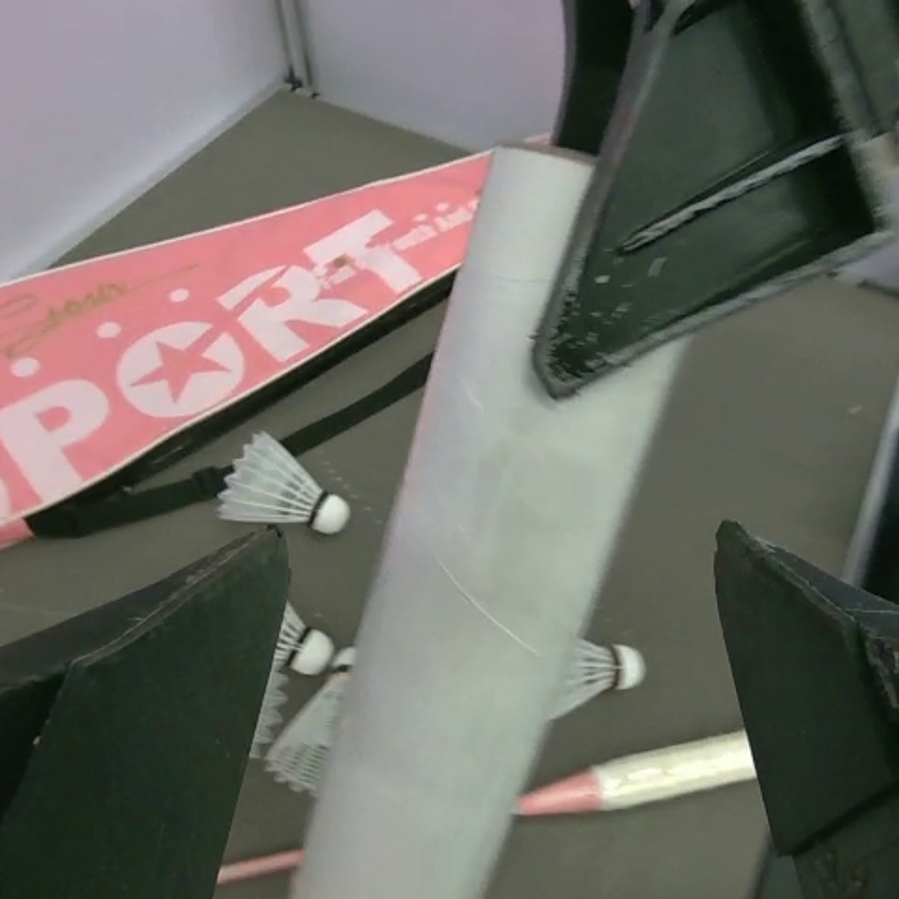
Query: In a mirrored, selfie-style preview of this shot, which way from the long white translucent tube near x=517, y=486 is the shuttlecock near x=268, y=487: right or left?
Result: Right.
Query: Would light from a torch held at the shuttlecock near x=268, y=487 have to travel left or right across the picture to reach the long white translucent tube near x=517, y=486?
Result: Right.
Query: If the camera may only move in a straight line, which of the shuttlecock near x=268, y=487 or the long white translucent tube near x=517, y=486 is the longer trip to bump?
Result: The shuttlecock.
